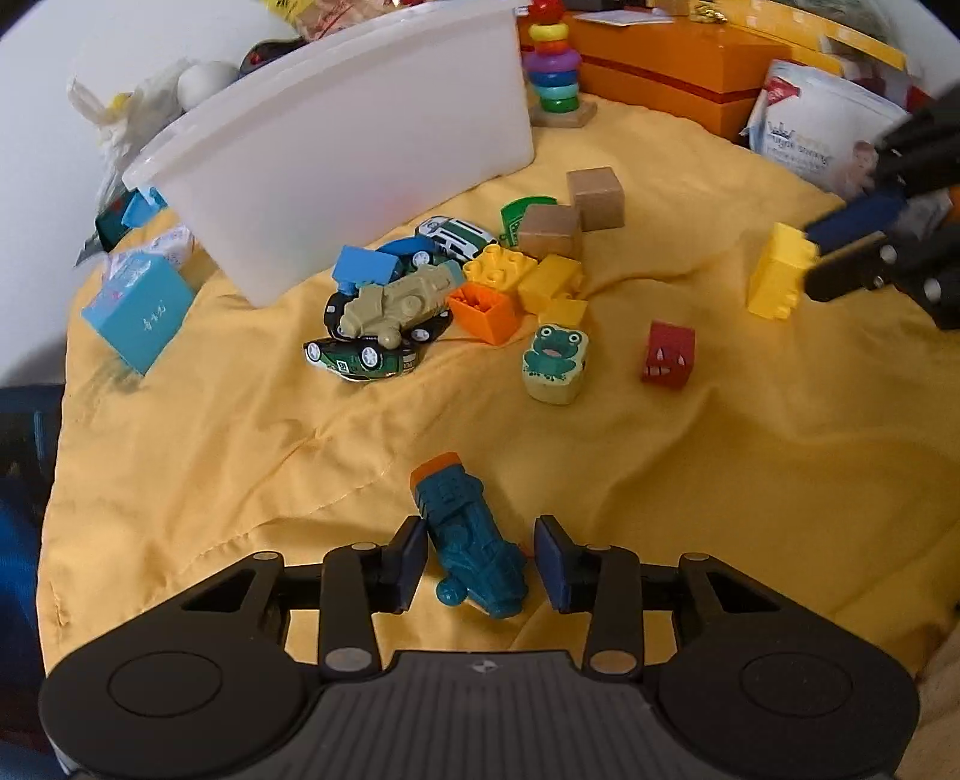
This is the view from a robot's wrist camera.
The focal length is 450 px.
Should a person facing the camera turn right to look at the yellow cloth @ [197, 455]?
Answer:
Yes
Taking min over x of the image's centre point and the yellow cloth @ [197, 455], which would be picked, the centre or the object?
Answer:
The object
